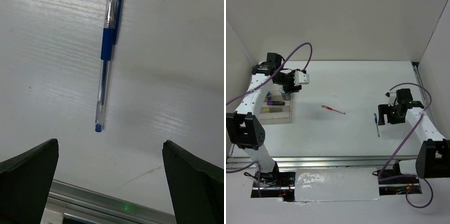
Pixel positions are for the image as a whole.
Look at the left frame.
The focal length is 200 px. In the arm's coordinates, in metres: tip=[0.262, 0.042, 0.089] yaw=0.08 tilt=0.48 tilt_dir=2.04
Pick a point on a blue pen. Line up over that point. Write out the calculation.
Blue pen: pixel (105, 60)
Going straight down, the gripper lands at: (126, 107)
Offset right in the picture ≈ -0.021 m
Offset up in the picture ≈ 0.052 m
Picture right, in the arm's axes = (cos(yaw), sin(yaw)) = (cos(0.08), sin(0.08)) = (0.997, 0.080)
Picture up, in the arm's axes = (-sin(yaw), cos(yaw)) = (-0.080, 0.997)
Move = offset right × picture right + offset up × picture up = -0.021 × (0.997, 0.080) + 0.052 × (-0.080, 0.997) = (-0.025, 0.050) m
New position = tip + move = (0.262, 0.042) + (-0.025, 0.050) = (0.237, 0.092) m
Length of the move = √((-0.025)² + 0.050²) = 0.056 m
Lined up before the move (within 0.02 m)? 0.056 ≥ 0.02, so no
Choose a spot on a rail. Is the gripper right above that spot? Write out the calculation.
Rail: pixel (103, 200)
Going straight down, the gripper lands at: (126, 107)
Offset right in the picture ≈ -0.034 m
Offset up in the picture ≈ -0.164 m
Picture right, in the arm's axes = (cos(yaw), sin(yaw)) = (cos(0.08), sin(0.08)) = (0.997, 0.080)
Picture up, in the arm's axes = (-sin(yaw), cos(yaw)) = (-0.080, 0.997)
Move = offset right × picture right + offset up × picture up = -0.034 × (0.997, 0.080) + (-0.164) × (-0.080, 0.997) = (-0.021, -0.166) m
New position = tip + move = (0.262, 0.042) + (-0.021, -0.166) = (0.241, -0.124) m
Length of the move = √((-0.021)² + (-0.166)²) = 0.167 m
Lined up (within 0.02 m)? 0.167 ≥ 0.02, so no
